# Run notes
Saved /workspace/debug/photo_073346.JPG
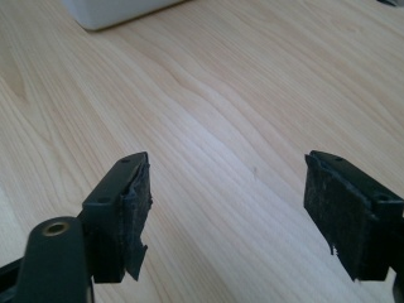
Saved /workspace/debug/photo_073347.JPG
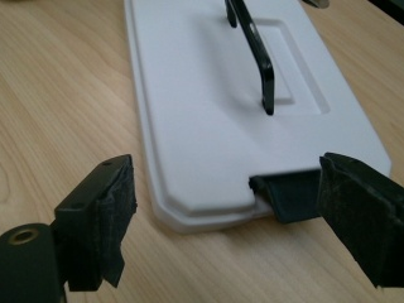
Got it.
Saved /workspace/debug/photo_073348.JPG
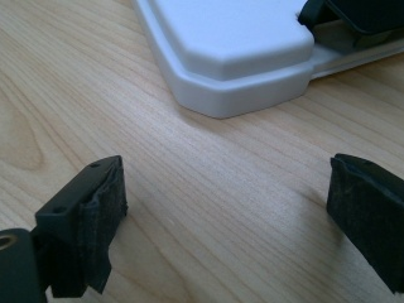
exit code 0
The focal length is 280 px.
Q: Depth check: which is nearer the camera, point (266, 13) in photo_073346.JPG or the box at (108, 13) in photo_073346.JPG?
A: The box at (108, 13) in photo_073346.JPG
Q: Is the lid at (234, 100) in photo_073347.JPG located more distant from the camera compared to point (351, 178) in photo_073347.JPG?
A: Yep
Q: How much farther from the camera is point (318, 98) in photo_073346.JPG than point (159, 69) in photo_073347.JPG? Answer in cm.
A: 3.4 cm
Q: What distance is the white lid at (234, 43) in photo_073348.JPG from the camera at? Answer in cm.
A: 10.5 cm
